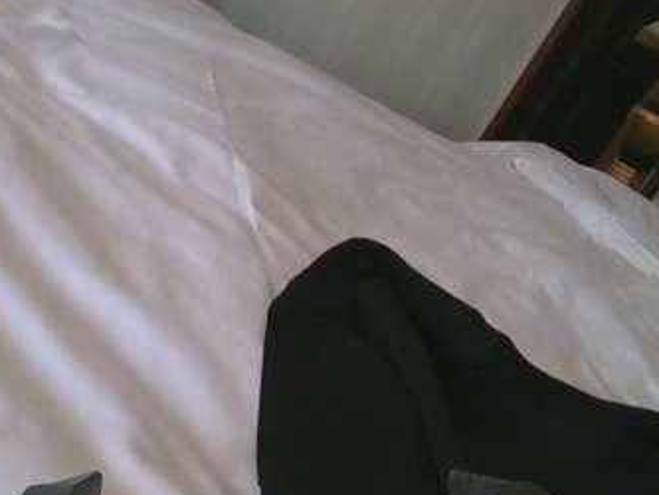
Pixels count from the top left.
Question: If I'm looking through this camera, how far away is point [206, 270]?
Answer: Approx. 48.7 cm.

Question: Give me the direct distance from point [12, 66] to point [606, 232].
Answer: Approx. 108.8 cm.

Question: Depth check: is point [266, 210] in front of point [606, 232] from the camera's point of view?
Answer: Yes.

Question: How much distance lies between point [400, 70] and point [206, 270], point to point?
Answer: Approx. 331.9 cm.

